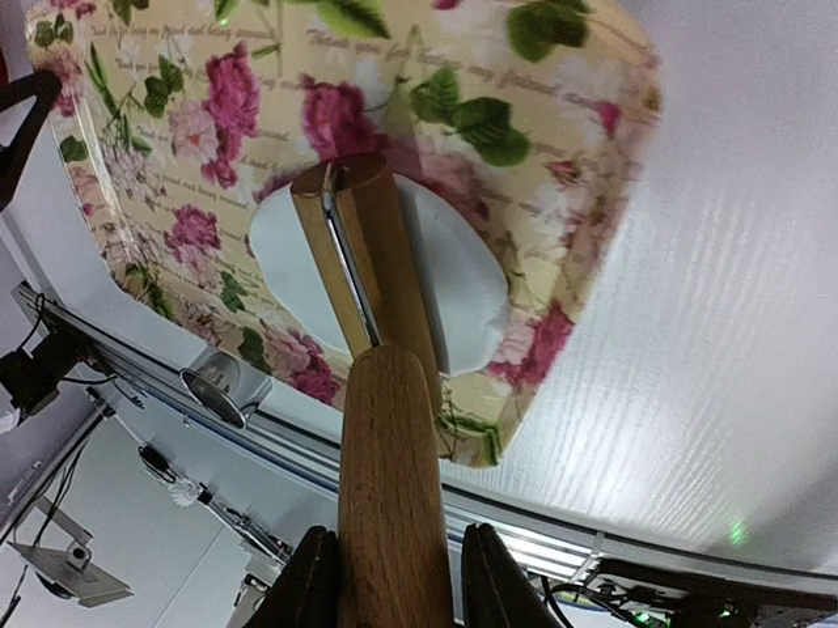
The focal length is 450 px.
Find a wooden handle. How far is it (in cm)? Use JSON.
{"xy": [390, 520], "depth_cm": 8.8}
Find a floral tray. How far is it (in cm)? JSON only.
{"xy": [519, 107], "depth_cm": 10.9}
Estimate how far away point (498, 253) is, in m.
0.144
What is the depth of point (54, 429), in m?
0.667
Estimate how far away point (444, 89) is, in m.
0.114
